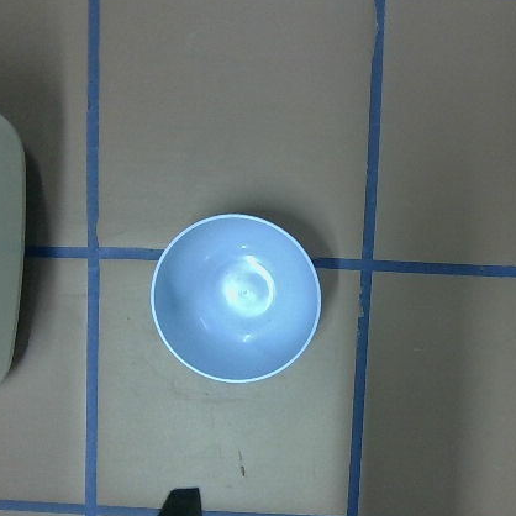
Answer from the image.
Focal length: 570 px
Give me the width of the blue bowl, please. Answer in mm.
Answer: 134 mm.
